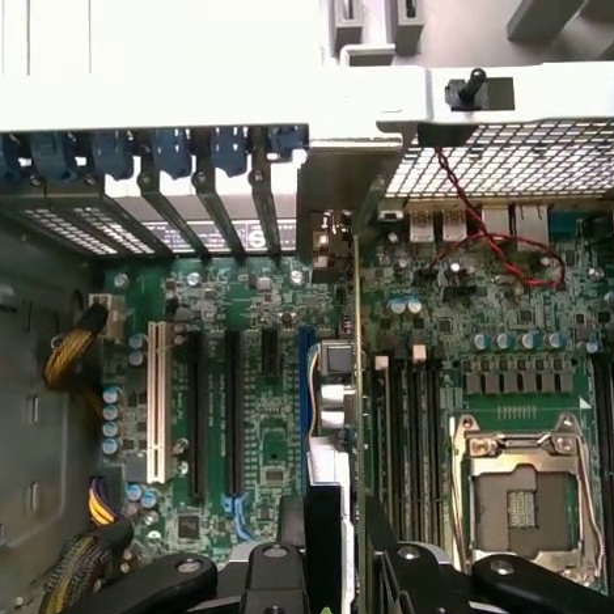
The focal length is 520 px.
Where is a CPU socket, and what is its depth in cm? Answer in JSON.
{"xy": [528, 498], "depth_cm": 27.9}
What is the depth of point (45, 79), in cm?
14.6
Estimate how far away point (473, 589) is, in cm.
9.3
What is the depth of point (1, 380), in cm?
20.7
